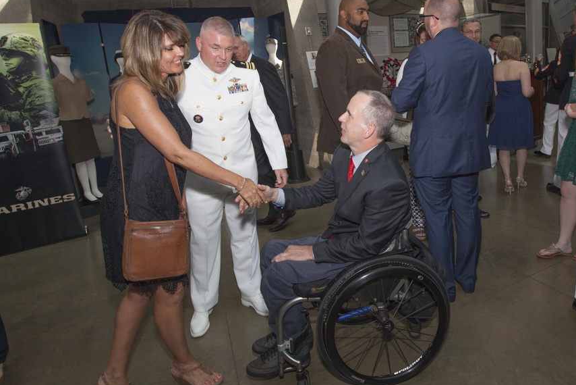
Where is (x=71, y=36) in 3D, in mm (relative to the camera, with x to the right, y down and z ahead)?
(-2832, -2030, 5332)

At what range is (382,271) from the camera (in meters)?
1.54

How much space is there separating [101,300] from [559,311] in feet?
9.09

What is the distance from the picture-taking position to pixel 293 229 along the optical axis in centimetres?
381

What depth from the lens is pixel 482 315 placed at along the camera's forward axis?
2.28 m

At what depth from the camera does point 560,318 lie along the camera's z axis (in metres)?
2.20

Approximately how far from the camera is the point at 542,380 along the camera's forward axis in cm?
178

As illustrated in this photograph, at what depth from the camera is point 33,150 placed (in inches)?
144

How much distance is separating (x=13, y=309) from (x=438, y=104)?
9.80ft

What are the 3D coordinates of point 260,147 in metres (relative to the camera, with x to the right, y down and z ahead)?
(-0.23, -0.37, 3.45)

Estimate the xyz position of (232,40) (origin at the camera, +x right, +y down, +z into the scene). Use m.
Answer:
(-0.26, -0.71, 1.96)

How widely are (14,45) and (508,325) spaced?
165 inches

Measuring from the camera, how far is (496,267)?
2.79 metres

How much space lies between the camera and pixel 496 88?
4.27 m

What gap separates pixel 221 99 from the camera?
2.09 meters

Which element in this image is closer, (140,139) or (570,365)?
(140,139)

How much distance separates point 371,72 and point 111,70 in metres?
4.19

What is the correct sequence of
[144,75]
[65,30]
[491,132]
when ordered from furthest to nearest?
[65,30], [491,132], [144,75]

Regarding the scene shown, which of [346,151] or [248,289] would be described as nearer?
[346,151]

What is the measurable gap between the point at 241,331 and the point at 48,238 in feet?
8.48

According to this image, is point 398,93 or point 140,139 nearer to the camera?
point 140,139

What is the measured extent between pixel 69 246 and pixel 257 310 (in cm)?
229

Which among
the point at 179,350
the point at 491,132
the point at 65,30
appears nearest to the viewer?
the point at 179,350
